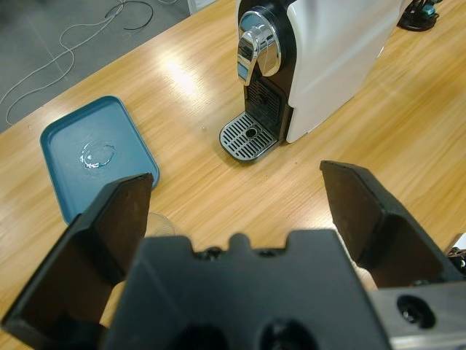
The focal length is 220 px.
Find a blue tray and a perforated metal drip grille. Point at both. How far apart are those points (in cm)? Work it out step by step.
Blue tray: pixel (95, 147), depth ≈ 40.4 cm
Perforated metal drip grille: pixel (245, 138), depth ≈ 36.4 cm
Offset across the image ≈ 28.0 cm
Depth offset = 40.4 − 36.4 = 4.0 cm
Total distance = √(offset across the image² + depth offset²) = √(28.0² + 4.0²) = 28.3 cm
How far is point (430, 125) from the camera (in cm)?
37.6
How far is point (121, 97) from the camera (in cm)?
44.4
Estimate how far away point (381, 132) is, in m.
0.378
